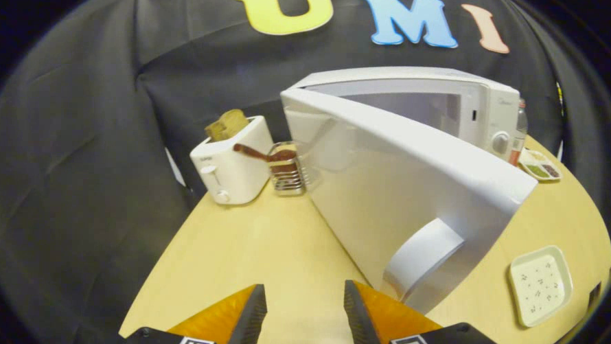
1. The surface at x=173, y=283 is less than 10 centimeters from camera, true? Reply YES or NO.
NO.
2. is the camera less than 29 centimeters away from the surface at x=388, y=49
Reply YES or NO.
NO.
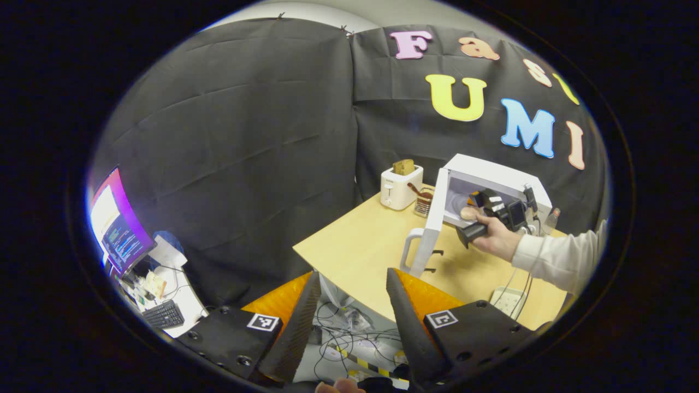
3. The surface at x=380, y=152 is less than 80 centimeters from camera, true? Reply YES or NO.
NO.
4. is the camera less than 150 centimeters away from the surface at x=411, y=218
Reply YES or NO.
YES.
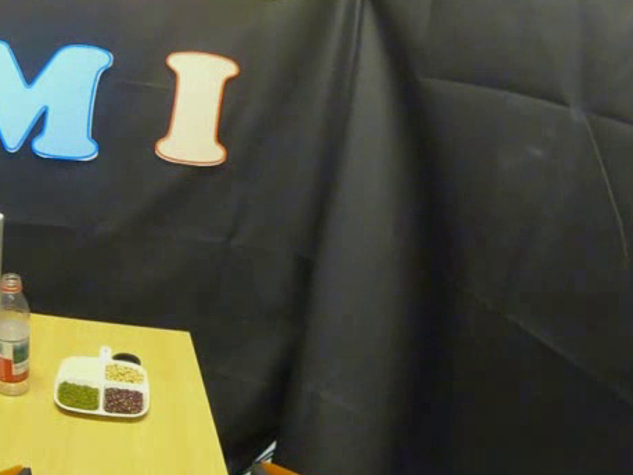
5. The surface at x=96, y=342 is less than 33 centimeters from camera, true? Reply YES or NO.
NO.
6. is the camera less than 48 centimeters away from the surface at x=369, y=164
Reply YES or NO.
NO.
